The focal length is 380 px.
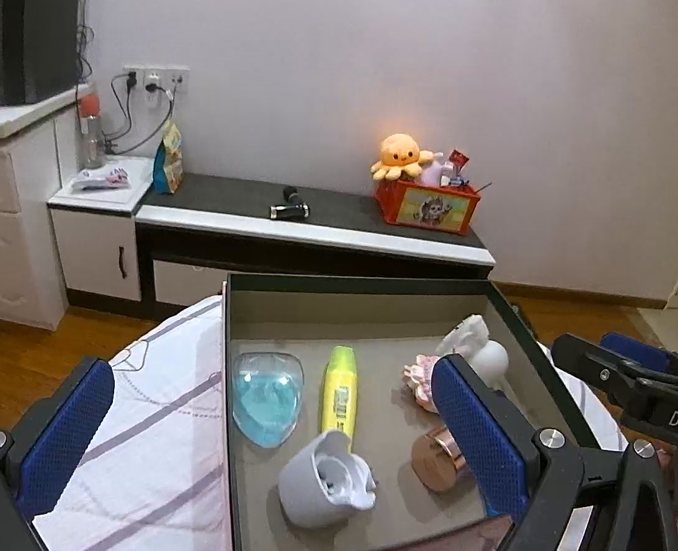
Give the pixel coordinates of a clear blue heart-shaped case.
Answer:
(265, 404)

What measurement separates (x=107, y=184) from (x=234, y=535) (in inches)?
45.61

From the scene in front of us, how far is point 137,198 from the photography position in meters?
1.00

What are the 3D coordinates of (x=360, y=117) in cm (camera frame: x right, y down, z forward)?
(8.9, -55.2, 127.3)

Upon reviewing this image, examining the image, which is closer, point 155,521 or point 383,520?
point 155,521

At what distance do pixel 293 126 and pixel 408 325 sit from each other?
106.8 cm

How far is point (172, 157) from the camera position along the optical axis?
1099mm

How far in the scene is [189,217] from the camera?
3.450 ft

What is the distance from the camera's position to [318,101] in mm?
1220

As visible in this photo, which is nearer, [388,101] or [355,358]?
[355,358]

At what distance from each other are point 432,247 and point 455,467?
104.5cm

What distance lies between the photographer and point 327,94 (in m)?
1.21

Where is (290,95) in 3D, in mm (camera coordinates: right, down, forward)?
(-149, -611, 1196)

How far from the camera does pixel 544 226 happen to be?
1.67 metres

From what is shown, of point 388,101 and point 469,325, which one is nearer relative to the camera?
point 469,325

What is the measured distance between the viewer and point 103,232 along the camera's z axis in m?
0.99

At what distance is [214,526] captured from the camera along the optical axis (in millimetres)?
196

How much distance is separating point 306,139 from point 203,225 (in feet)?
1.68
